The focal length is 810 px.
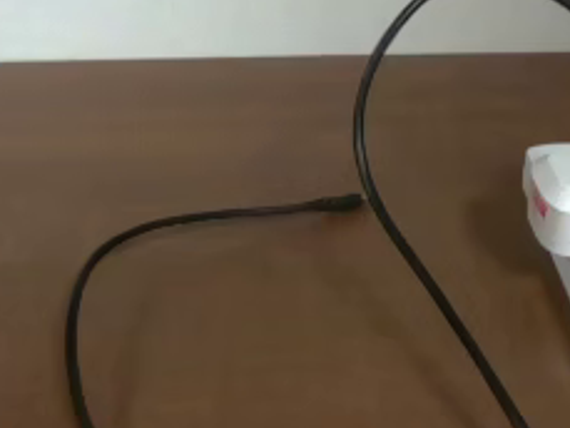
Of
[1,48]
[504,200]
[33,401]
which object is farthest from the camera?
[1,48]

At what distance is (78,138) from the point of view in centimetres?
52.0

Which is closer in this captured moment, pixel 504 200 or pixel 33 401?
pixel 33 401

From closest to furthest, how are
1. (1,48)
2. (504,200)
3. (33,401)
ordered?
(33,401) → (504,200) → (1,48)

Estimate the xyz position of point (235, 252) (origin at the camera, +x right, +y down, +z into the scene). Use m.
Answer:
(-0.025, 0.019, 0.415)

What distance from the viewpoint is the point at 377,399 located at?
332 mm

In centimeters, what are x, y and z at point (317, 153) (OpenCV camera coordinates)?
(2.0, -3.8, 49.5)

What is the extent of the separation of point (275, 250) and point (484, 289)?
106mm

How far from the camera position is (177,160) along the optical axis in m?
0.493

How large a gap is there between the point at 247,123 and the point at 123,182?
0.327ft

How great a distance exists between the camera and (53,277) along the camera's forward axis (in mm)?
402

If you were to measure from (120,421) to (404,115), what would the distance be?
0.293m

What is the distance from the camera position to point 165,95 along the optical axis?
0.566 m

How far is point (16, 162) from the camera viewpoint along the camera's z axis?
1.622ft

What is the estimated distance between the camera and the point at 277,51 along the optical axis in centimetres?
61.6

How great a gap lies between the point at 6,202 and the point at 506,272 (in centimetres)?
27.3

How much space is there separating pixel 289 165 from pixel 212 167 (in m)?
0.046

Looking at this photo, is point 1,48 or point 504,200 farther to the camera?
point 1,48

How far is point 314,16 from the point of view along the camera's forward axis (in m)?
0.601

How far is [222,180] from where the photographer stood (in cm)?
47.3

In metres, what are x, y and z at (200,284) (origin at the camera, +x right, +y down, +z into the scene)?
(-0.040, 0.033, 0.395)

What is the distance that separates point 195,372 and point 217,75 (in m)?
0.296
